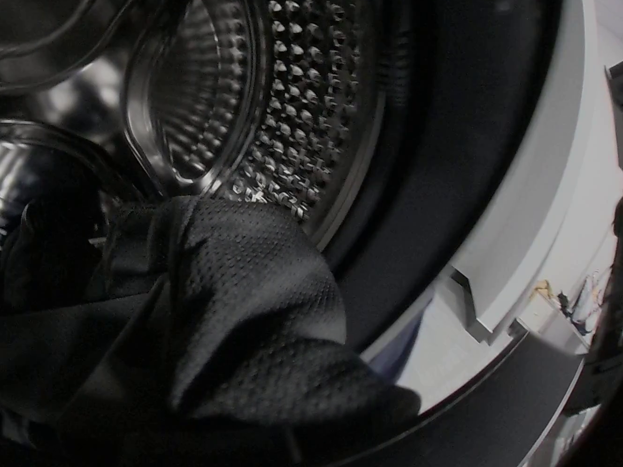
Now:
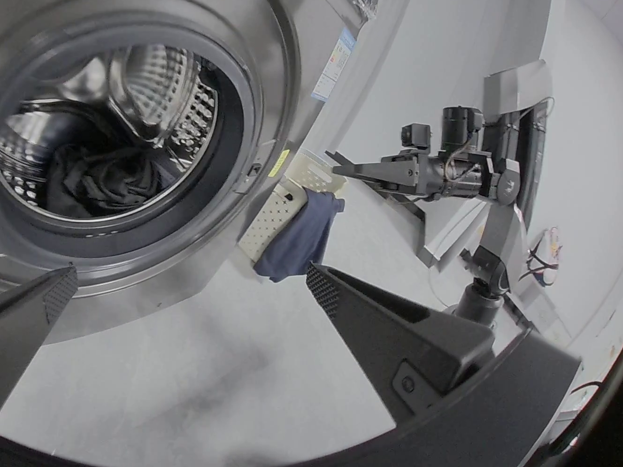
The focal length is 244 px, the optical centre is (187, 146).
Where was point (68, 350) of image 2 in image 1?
out of view
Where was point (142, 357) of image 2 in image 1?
out of view
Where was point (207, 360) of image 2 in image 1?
out of view
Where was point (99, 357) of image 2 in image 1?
out of view
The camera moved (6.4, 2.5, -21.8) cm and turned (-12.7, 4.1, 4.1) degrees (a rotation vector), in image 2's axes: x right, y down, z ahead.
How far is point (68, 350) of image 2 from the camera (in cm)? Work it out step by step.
In image 1: out of view, so can't triangulate
Depth ≈ 39.7 cm
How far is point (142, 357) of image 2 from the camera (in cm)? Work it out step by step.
In image 1: out of view, so can't triangulate
Depth ≈ 44.2 cm
